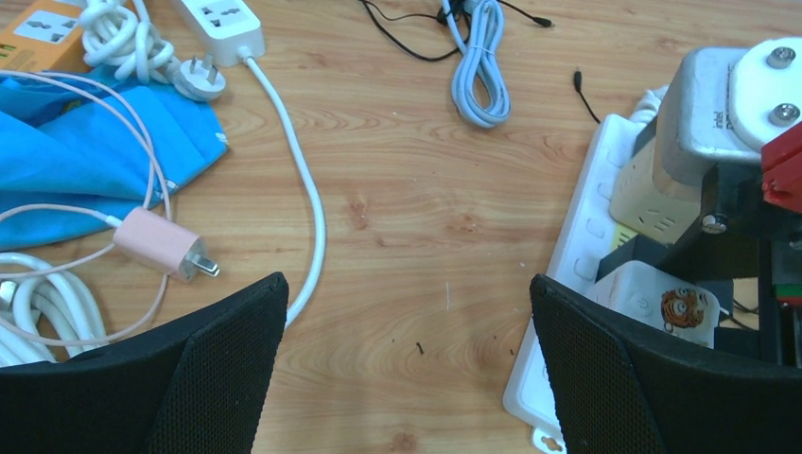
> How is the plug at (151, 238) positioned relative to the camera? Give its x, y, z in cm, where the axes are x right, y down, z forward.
(-15.6, 0.5, 24.6)
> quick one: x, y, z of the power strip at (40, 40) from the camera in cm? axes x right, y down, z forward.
(-28.7, -14.9, 31.5)
